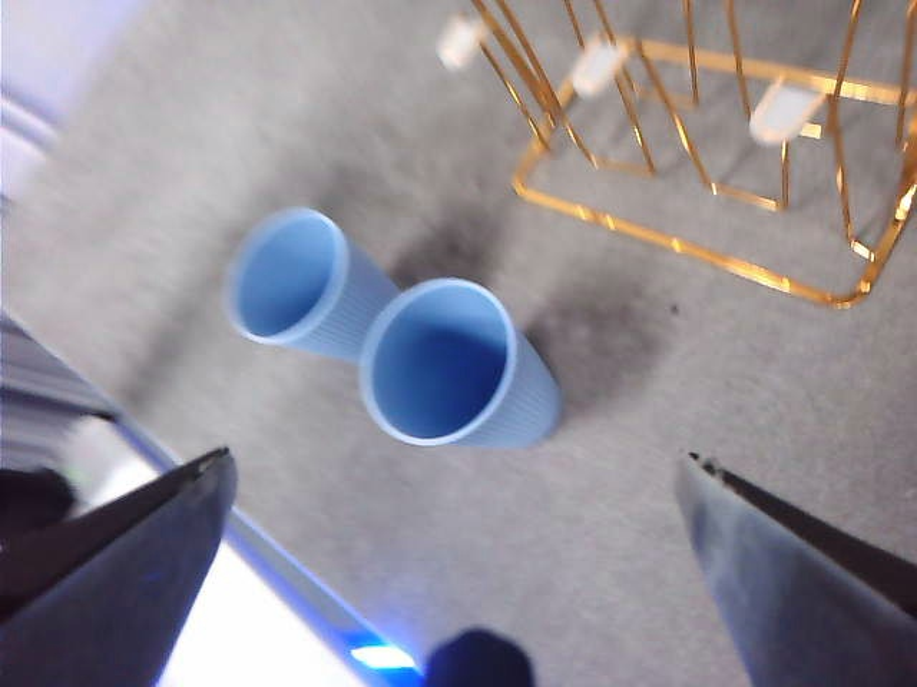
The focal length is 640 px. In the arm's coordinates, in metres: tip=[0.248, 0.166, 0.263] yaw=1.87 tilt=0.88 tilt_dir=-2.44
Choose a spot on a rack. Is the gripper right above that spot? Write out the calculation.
Rack: pixel (678, 245)
Spot straight below the gripper: (663, 566)
Offset right in the image ≈ 0.031 m
Offset up in the image ≈ 0.178 m
Image right, in the arm's axes = (cos(yaw), sin(yaw)) = (cos(1.87), sin(1.87)) = (-0.295, 0.956)
Image up, in the arm's axes = (-sin(yaw), cos(yaw)) = (-0.956, -0.295)
Move = offset right * image right + offset up * image up = 0.031 * (-0.295, 0.956) + 0.178 * (-0.956, -0.295) = (-0.179, -0.023) m
Target = tip + move = (0.248, 0.166) + (-0.179, -0.023) = (0.069, 0.143) m
Length of the move = sqrt((-0.179)^2 + (-0.023)^2) = 0.180 m
Lined up (within 0.02 m)? 0.180 >= 0.02, so no
